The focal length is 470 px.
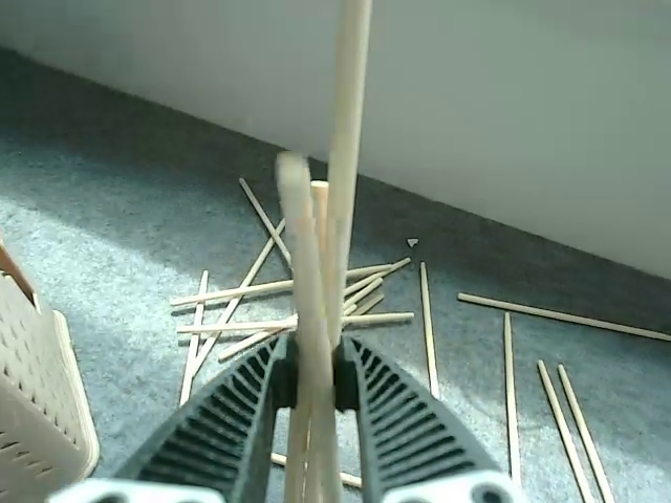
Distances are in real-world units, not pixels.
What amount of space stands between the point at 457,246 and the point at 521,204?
0.255ft

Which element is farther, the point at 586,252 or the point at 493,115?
the point at 586,252

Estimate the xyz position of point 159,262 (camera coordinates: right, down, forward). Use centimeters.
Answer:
(-16.6, 0.9, 42.2)

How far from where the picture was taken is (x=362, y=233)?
46.5cm

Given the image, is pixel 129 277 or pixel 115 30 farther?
pixel 115 30

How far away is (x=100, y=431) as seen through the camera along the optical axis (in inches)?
12.97

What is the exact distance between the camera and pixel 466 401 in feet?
1.202

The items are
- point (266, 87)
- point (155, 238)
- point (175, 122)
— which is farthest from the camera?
point (175, 122)

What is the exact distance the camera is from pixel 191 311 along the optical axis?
1.293 ft

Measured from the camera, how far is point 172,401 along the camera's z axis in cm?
34.6

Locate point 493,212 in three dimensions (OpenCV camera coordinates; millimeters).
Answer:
(152, -42, 490)

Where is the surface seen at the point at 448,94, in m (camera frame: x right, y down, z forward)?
(0.090, -0.141, 0.422)

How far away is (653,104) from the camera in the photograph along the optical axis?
0.365 meters

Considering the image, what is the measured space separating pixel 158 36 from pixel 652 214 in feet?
1.680

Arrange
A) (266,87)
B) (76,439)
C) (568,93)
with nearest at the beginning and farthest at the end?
(76,439) < (568,93) < (266,87)

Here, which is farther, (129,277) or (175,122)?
(175,122)

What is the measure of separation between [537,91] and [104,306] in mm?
397

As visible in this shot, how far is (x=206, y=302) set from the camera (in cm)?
40.1

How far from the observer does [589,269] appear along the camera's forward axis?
46.3 centimetres

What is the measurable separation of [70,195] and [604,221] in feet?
1.684

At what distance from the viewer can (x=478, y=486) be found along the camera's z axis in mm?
71

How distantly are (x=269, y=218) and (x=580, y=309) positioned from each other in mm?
302

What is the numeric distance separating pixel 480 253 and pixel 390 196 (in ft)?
0.363
